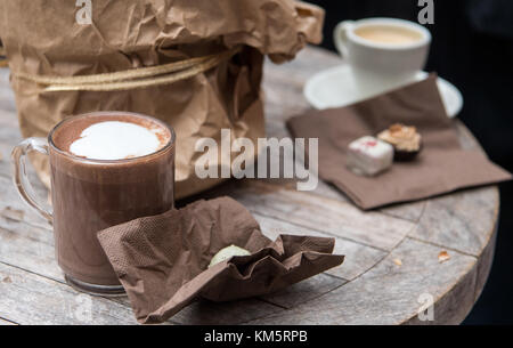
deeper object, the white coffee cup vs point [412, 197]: the white coffee cup
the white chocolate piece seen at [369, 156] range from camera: 32.3 inches
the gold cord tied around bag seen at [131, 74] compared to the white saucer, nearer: the gold cord tied around bag
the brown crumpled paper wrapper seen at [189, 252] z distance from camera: 27.2 inches
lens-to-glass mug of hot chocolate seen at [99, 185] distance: 25.8 inches
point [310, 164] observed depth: 33.4 inches
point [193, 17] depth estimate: 28.9 inches
